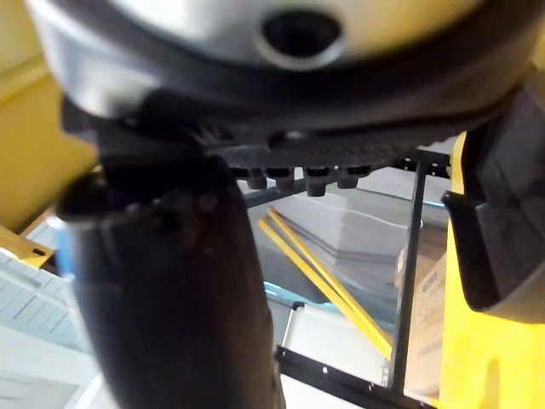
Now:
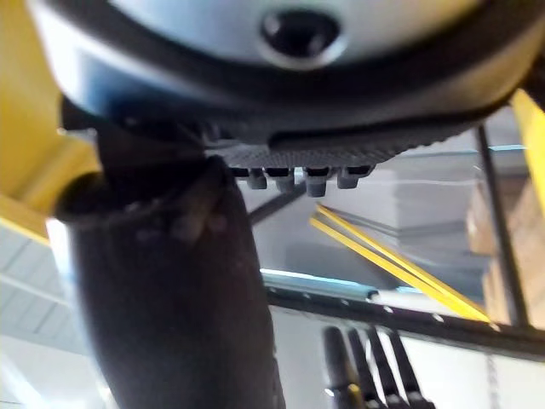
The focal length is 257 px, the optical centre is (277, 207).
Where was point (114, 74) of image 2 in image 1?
moved
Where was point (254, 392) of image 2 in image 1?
on the gripper
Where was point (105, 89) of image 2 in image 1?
moved
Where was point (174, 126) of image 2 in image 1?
on the gripper
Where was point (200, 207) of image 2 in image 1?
on the gripper
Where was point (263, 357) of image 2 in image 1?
on the gripper
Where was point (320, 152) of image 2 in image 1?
on the gripper
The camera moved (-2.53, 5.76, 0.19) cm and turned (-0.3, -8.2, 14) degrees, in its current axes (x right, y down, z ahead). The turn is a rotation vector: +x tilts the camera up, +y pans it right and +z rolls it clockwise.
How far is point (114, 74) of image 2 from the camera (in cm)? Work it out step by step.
Same point in image 1: it moved, so can't triangulate
Depth by eye: about 5.3 cm
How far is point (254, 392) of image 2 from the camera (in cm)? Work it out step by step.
Same point in image 1: it moves with the camera, so can't triangulate
Depth by eye: about 6.9 cm
